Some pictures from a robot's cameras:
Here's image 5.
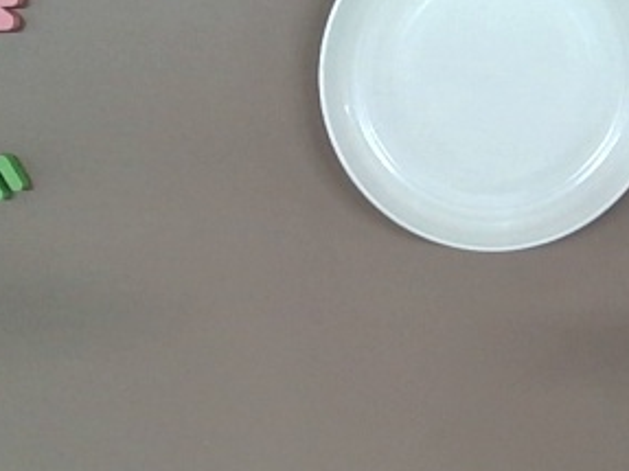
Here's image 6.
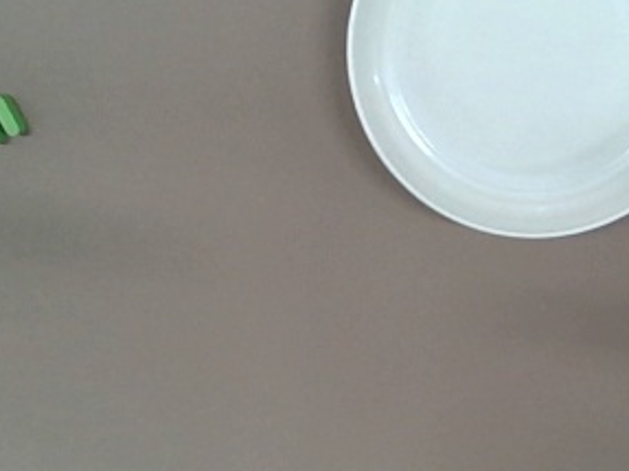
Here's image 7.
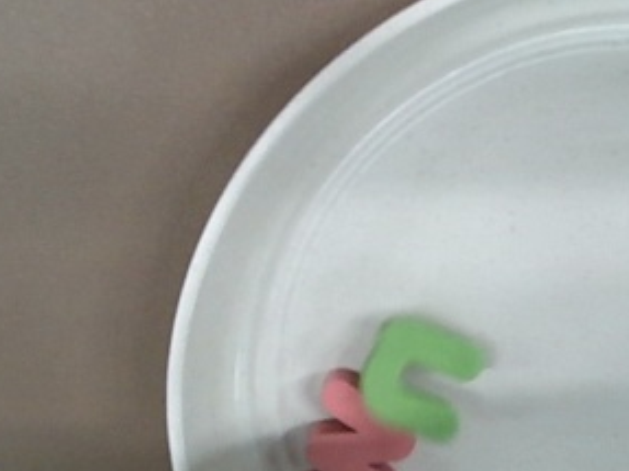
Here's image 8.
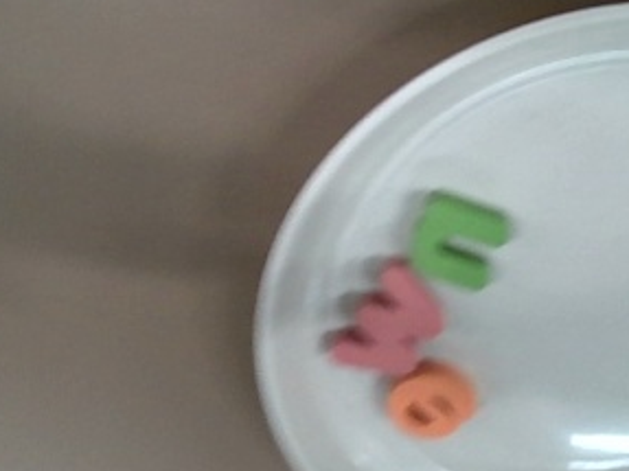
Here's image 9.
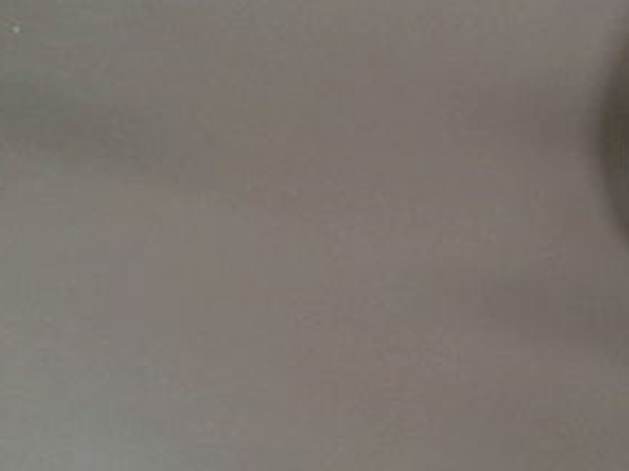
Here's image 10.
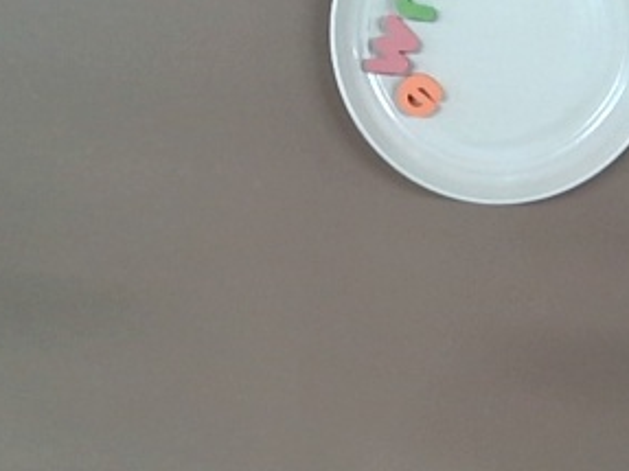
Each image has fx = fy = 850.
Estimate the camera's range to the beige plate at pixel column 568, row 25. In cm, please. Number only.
49.0
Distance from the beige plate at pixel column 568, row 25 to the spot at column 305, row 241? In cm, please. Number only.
21.4
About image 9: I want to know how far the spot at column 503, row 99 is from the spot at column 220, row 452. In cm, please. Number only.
28.2
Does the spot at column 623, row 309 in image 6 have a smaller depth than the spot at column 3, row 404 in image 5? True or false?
true
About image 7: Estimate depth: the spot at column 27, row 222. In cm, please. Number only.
19.6
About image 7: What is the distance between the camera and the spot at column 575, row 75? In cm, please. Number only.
17.0
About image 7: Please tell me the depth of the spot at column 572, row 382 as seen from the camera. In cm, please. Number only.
19.3
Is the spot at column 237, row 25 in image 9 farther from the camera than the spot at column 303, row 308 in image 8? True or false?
true
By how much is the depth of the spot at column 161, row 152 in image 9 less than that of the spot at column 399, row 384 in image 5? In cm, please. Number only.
8.9
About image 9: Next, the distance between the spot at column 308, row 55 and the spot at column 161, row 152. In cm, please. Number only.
9.8
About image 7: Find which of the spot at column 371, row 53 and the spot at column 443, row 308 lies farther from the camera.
spot at column 443, row 308
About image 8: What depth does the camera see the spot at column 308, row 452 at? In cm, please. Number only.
25.2
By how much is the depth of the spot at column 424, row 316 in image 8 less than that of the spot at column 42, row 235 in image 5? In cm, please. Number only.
32.5
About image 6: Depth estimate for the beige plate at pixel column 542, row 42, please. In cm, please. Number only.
44.1
